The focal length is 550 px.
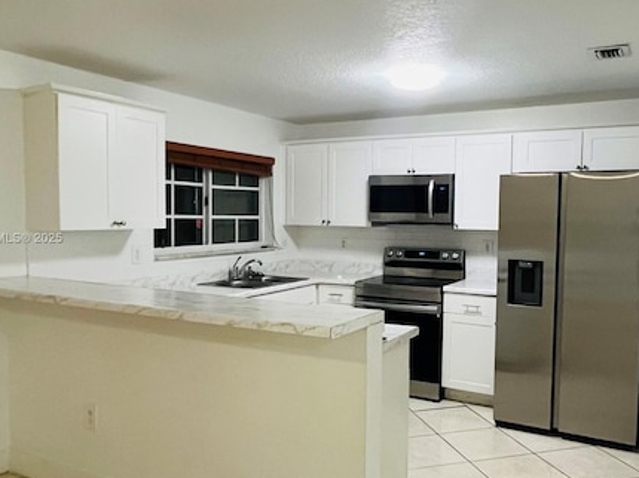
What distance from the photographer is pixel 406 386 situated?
266cm

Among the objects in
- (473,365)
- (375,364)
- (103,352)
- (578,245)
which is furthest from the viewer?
(473,365)

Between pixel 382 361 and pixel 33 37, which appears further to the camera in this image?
pixel 33 37

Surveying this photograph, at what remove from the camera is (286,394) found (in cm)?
222

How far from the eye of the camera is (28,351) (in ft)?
10.1

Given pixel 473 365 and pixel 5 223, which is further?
pixel 473 365

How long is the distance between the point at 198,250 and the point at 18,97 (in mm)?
1702

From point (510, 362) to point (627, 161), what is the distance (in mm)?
1602

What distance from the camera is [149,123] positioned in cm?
347

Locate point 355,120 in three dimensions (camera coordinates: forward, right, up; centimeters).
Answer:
(504, 34, 108)

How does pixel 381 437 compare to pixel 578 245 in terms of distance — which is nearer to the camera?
pixel 381 437

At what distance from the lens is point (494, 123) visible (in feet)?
14.5

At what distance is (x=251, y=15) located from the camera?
244 centimetres

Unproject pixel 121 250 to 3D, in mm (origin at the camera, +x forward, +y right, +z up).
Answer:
(3646, -1279, -72)

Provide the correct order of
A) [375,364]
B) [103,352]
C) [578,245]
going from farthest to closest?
[578,245]
[103,352]
[375,364]

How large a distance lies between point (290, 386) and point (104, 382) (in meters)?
1.08

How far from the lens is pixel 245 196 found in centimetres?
495

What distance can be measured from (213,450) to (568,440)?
2307mm

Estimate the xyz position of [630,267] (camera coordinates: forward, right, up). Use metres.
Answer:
(3.17, 1.84, -0.17)

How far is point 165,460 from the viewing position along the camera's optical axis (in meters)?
2.55

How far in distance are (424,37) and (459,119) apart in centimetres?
202

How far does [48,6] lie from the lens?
2395mm

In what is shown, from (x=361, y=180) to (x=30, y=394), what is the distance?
288 centimetres
